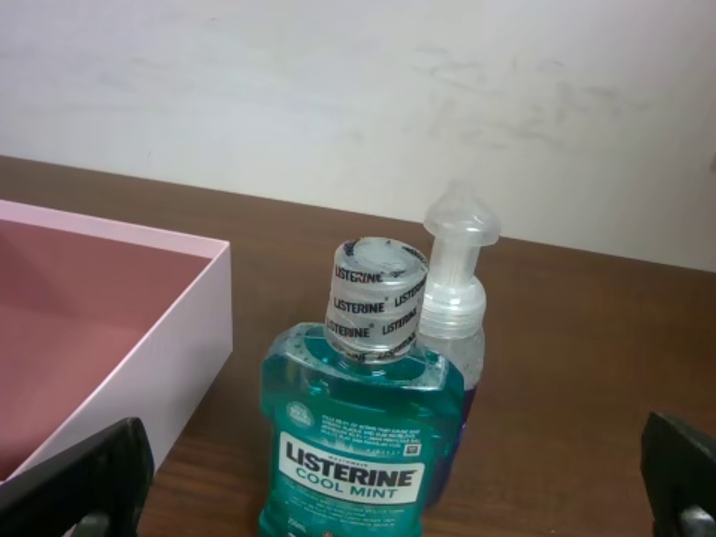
- How far from the camera would you say the spot at pixel (x=44, y=218) is?
- 0.343 m
- What's the distance between the spot at pixel (x=622, y=297) and the spot at pixel (x=51, y=157)?
- 0.730 m
- What depth would a depth sensor at the camera report for the spot at pixel (x=176, y=146)?
- 0.624 m
- Seen from the camera, which is farther off, the spot at pixel (x=51, y=157) or the spot at pixel (x=622, y=297)?
- the spot at pixel (x=51, y=157)
- In terms of distance from the camera, by what margin does the spot at pixel (x=143, y=276) exceed the spot at pixel (x=208, y=467)?
- 0.066 m
